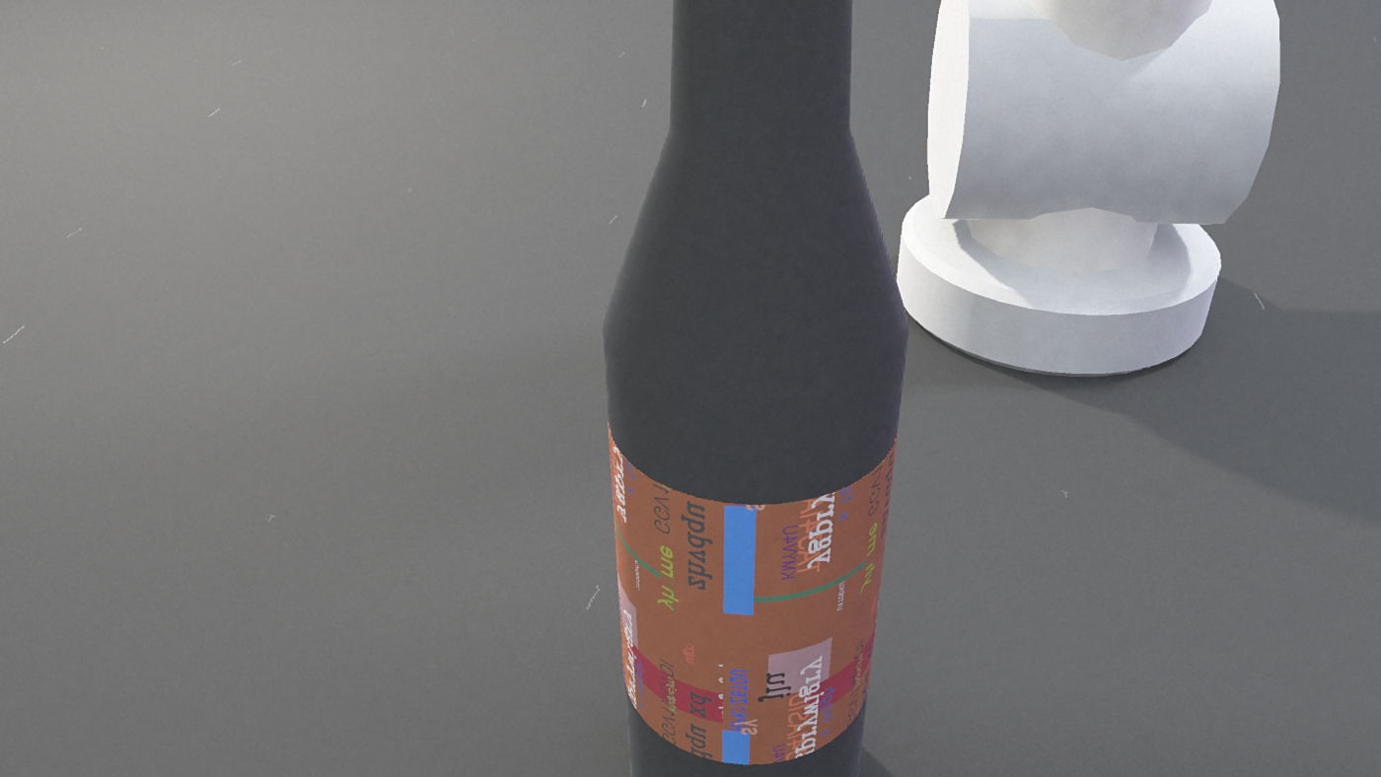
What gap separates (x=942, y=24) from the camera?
1.545ft

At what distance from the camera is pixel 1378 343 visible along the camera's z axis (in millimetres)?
471

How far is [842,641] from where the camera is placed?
0.239 m

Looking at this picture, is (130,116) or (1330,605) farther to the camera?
(130,116)

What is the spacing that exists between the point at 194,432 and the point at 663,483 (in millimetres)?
281

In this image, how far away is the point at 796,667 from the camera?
235mm

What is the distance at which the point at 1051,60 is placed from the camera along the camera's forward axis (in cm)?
40.4

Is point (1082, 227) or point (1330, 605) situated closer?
point (1330, 605)

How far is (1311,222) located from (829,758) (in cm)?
45.1

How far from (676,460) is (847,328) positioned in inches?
1.59

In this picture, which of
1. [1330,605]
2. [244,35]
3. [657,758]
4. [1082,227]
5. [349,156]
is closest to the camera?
[657,758]

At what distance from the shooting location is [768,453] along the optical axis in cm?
20.3

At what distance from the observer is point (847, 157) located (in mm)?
194

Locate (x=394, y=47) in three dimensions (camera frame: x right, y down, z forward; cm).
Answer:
(-21.8, -25.1, 82.7)

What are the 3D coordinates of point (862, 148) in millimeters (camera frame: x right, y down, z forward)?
(100, -140, 656)

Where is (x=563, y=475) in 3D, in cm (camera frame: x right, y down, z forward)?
(-4.5, 3.1, 40.3)

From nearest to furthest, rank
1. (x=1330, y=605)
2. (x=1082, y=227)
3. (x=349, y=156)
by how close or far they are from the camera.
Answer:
(x=1330, y=605), (x=1082, y=227), (x=349, y=156)

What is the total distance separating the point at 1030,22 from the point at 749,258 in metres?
0.267

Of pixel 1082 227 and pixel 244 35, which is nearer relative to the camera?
pixel 1082 227

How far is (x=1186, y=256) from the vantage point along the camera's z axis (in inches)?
18.21

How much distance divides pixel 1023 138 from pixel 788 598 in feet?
0.827

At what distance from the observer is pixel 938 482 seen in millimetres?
397

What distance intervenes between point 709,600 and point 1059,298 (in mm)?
264
